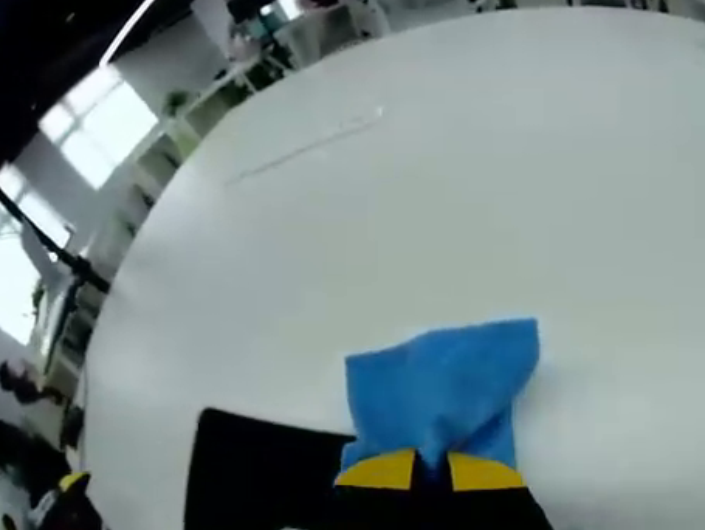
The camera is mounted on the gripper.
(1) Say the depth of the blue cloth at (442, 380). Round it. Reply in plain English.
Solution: From the viewpoint of this photo, the blue cloth at (442, 380) is 4 inches away.
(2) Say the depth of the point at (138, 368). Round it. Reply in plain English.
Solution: From the viewpoint of this photo, the point at (138, 368) is 15 inches away.
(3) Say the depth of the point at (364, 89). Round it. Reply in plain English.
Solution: From the viewpoint of this photo, the point at (364, 89) is 20 inches away.
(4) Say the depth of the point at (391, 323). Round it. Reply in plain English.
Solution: From the viewpoint of this photo, the point at (391, 323) is 8 inches away.
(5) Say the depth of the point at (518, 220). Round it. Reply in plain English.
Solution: From the viewpoint of this photo, the point at (518, 220) is 8 inches away.
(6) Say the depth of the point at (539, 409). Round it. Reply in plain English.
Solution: From the viewpoint of this photo, the point at (539, 409) is 5 inches away.
